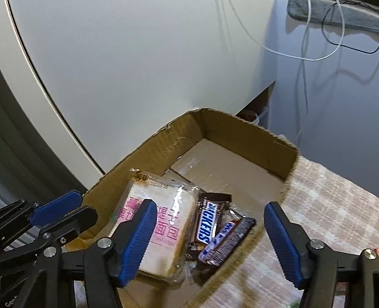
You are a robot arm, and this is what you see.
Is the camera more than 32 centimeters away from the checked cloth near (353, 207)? no
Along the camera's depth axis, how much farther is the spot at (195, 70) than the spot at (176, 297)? approx. 20.4 centimeters
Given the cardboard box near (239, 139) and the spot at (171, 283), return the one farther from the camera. the cardboard box near (239, 139)
